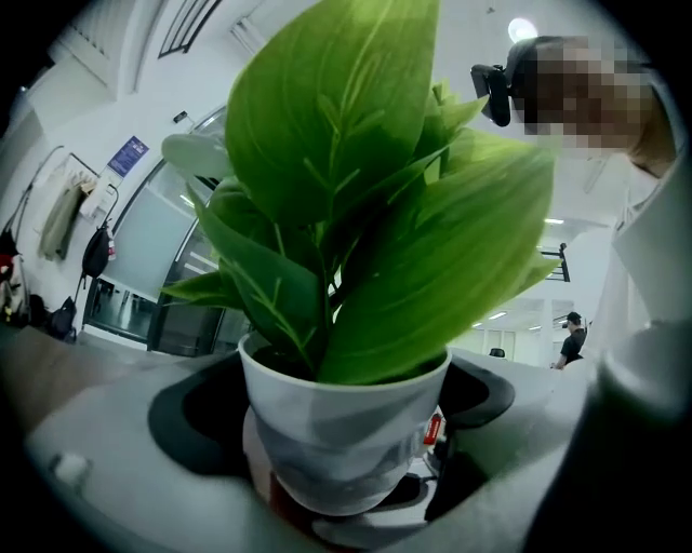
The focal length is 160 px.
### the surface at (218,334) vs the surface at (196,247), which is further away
The surface at (218,334) is farther.

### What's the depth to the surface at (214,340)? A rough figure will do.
It's about 2.0 m away.

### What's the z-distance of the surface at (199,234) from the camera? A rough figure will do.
It's 1.8 m away.

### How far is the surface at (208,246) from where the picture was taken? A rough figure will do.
I'd say 2.0 m.

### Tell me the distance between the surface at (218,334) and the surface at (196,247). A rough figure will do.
Somewhere around 1.4 m.

